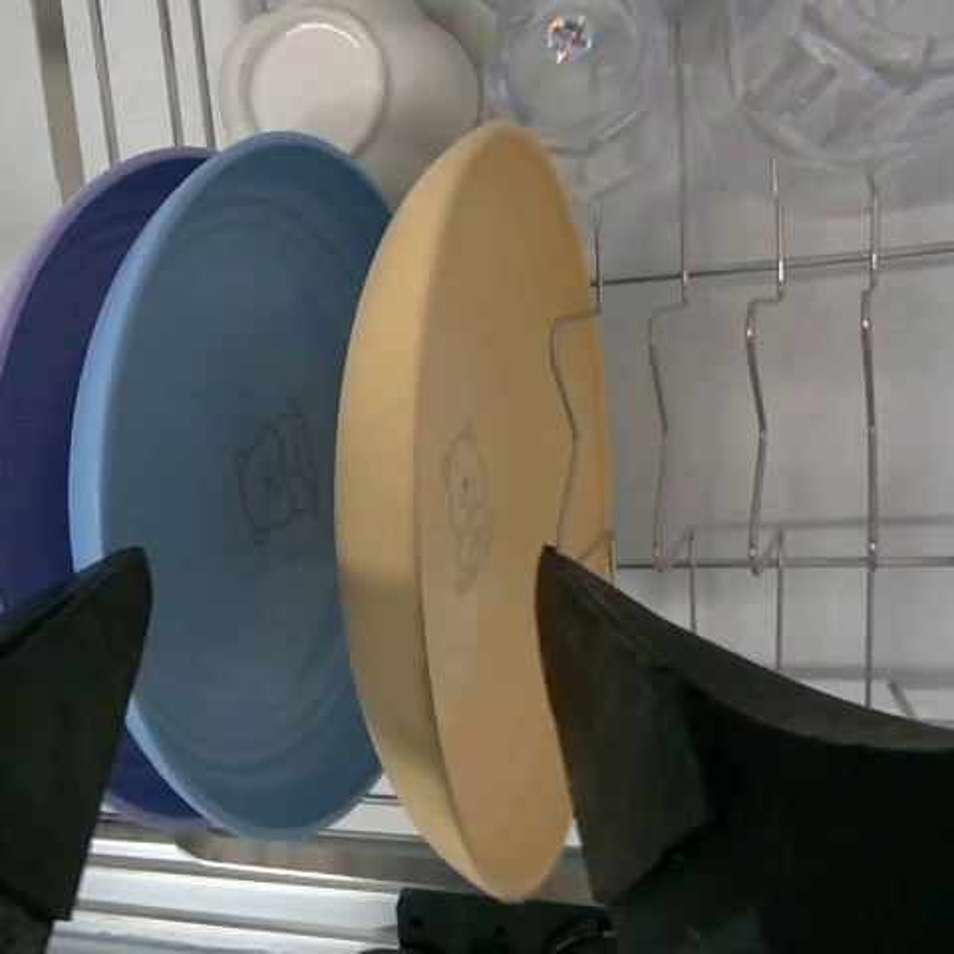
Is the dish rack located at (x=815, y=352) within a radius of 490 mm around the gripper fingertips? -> Yes
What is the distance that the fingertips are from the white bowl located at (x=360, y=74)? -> 18.3 cm
